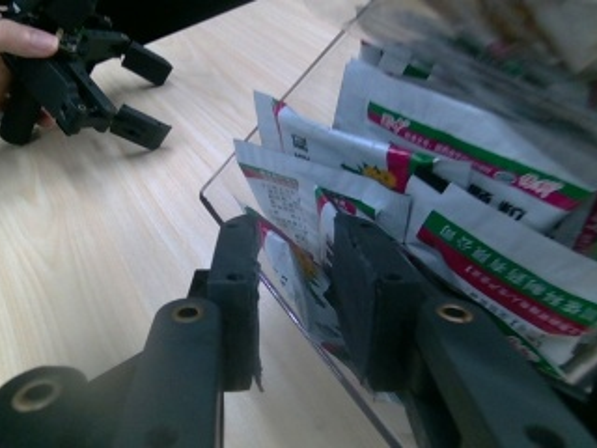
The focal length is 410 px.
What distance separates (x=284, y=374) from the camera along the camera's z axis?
0.193 meters

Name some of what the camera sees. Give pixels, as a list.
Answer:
- clear plastic bin [277, 103]

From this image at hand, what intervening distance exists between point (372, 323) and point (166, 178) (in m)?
0.238

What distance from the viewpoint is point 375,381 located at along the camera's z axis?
0.271 ft

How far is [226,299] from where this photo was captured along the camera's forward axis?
2.96 inches

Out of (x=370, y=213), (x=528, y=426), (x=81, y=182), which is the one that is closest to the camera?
(x=528, y=426)

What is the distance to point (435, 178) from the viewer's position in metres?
0.118

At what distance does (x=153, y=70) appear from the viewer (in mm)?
355

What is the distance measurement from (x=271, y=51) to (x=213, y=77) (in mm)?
63

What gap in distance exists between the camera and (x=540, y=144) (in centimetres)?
10.4

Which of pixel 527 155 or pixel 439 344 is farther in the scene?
pixel 527 155

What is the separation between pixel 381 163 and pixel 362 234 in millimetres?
38

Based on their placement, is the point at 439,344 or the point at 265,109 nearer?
the point at 439,344

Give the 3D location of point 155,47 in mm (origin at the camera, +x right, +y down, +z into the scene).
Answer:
(-152, -188, 418)

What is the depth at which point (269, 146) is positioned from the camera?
15.6 centimetres

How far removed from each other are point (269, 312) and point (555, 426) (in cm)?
17.1

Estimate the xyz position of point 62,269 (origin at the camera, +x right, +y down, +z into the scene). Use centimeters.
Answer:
(-14.8, 2.9, 24.0)

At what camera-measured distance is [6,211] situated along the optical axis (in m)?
0.277
